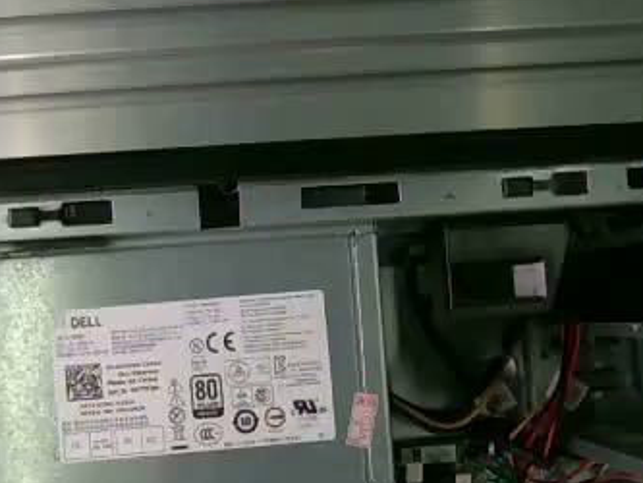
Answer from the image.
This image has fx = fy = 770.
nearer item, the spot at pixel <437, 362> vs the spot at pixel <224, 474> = spot at pixel <224, 474>
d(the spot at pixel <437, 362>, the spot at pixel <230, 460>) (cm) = 18
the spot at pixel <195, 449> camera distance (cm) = 21
